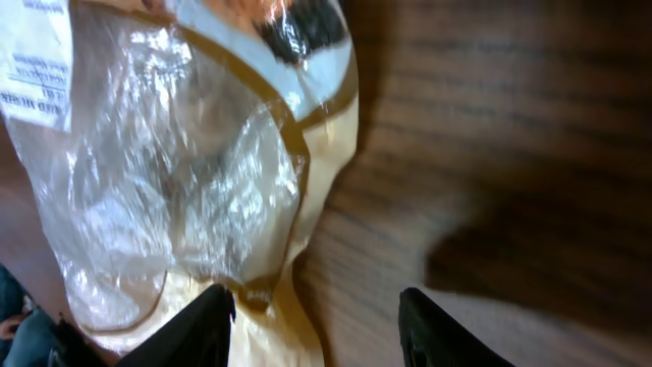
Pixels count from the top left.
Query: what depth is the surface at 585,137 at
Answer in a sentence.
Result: In camera coordinates, the surface at 585,137 has a depth of 6.7 centimeters.
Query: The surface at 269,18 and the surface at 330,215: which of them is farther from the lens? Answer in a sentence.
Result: Of the surface at 269,18 and the surface at 330,215, the more distant from the viewpoint is the surface at 330,215.
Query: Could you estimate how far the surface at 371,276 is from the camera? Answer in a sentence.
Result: The camera's distance to the surface at 371,276 comes out to 11.2 centimeters.
